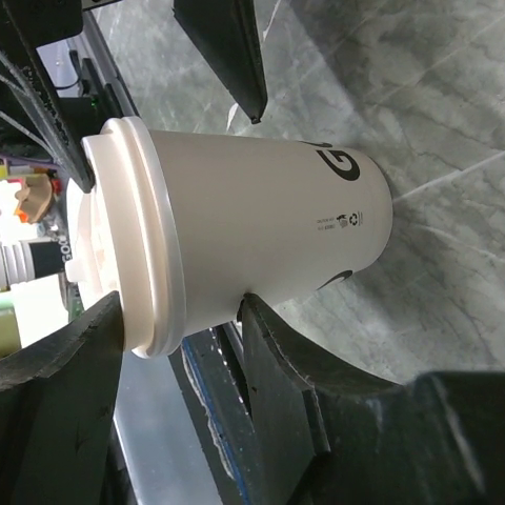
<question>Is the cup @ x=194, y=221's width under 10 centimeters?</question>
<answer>yep</answer>
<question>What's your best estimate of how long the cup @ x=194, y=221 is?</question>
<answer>12.5 centimeters</answer>
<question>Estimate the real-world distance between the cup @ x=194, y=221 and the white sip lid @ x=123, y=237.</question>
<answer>2.1 centimeters</answer>
